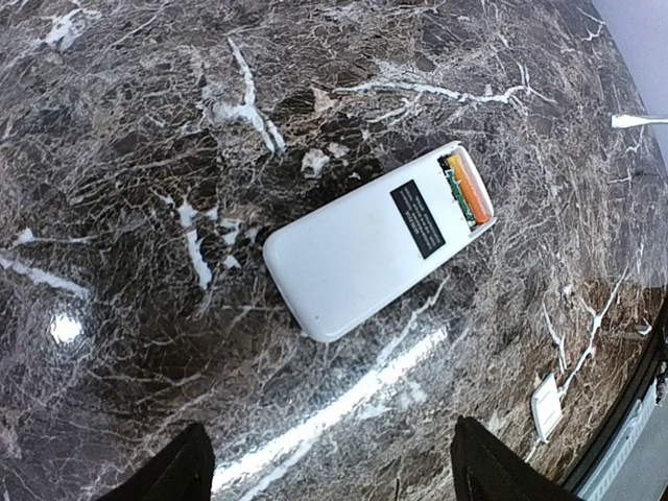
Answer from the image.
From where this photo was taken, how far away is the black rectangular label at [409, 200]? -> Somewhere near 0.170 m.
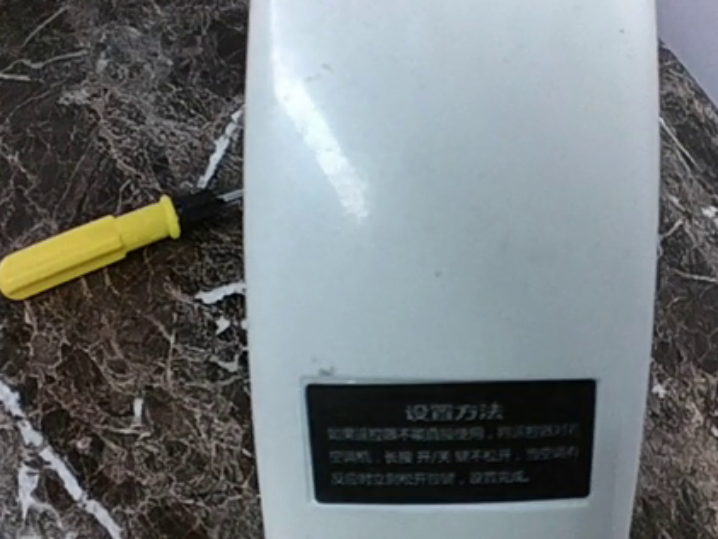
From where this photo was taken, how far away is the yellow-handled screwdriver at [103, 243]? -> Somewhere near 0.205 m.
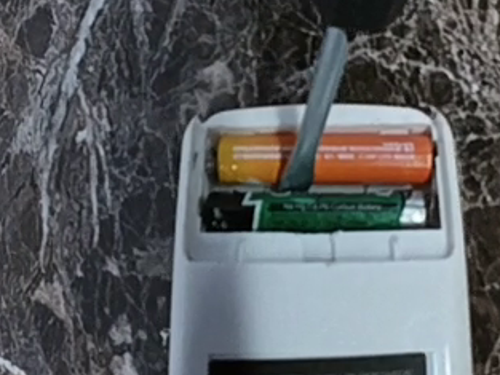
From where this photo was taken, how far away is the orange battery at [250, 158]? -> Somewhere near 0.104 m.
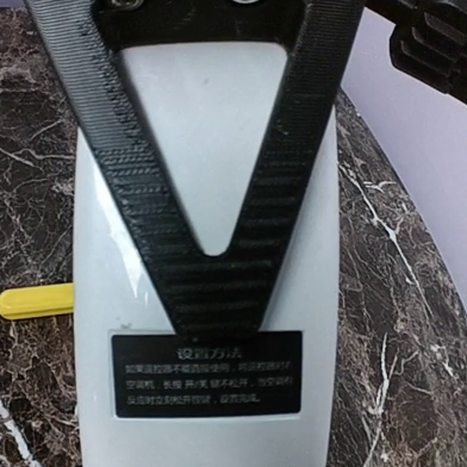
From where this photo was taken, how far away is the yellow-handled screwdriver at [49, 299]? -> Somewhere near 0.235 m.
